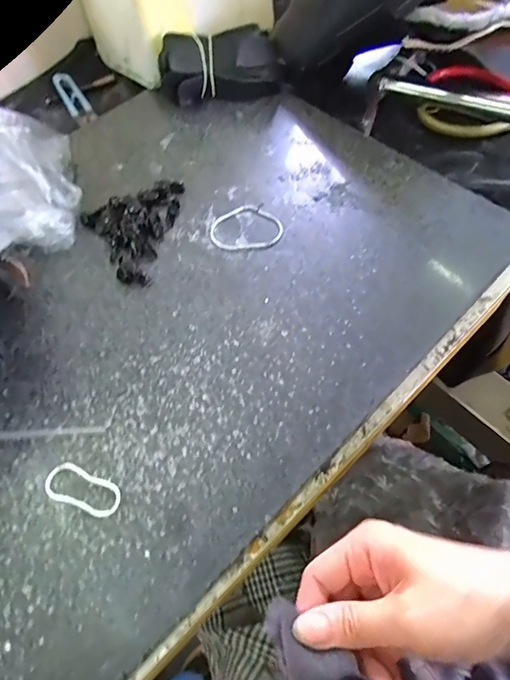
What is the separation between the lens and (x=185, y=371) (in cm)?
31.5

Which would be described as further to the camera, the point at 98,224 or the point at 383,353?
the point at 98,224

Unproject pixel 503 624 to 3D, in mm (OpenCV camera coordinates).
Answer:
(112, 128, 200)

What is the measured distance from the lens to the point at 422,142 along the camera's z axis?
17.52 inches

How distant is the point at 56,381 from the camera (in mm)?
318

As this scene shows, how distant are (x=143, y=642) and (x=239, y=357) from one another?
6.96 inches

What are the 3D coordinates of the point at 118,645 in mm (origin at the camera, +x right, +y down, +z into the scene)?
(-73, 163, 238)

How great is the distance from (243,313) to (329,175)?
6.42 inches

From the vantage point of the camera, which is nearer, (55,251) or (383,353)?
(383,353)

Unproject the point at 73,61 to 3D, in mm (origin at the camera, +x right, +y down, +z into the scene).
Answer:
(-220, -339, 540)

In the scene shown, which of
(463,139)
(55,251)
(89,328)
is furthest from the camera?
(463,139)

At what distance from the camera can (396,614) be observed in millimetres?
212

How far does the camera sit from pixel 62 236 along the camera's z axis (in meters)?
0.370

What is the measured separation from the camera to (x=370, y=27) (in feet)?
1.333

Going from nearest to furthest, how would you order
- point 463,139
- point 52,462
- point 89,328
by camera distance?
point 52,462, point 89,328, point 463,139

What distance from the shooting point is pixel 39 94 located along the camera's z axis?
1.717 ft

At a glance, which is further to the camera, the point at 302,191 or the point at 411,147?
the point at 411,147

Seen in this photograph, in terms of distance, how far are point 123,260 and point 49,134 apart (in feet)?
0.574

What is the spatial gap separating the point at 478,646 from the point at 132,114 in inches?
20.10

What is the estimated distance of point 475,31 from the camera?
0.385 meters

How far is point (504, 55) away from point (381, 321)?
1.248 feet

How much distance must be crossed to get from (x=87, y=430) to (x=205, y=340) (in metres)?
0.101

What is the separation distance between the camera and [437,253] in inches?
13.85
